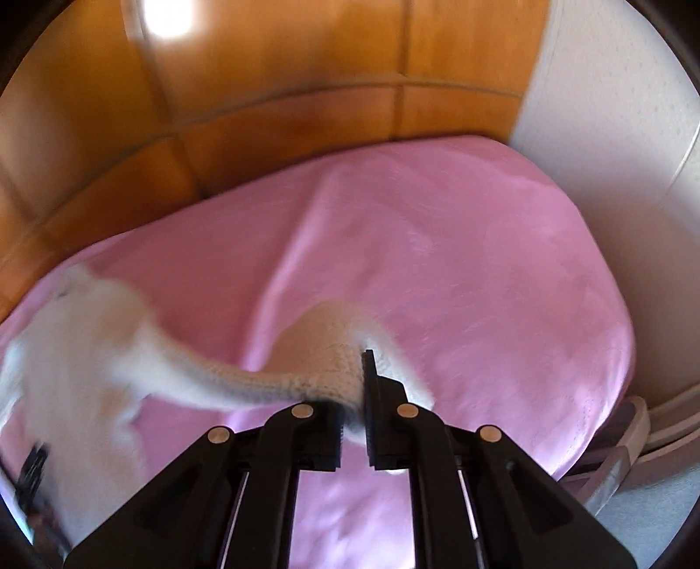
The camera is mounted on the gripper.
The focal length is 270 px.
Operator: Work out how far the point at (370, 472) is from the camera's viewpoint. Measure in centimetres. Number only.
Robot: 21.3
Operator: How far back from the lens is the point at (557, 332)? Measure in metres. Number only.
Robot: 0.289
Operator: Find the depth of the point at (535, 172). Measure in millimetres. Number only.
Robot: 434
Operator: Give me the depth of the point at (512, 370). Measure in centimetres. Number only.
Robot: 26.7
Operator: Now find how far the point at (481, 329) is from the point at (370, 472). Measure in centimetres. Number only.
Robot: 19.9
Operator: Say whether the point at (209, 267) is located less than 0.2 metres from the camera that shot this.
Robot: no
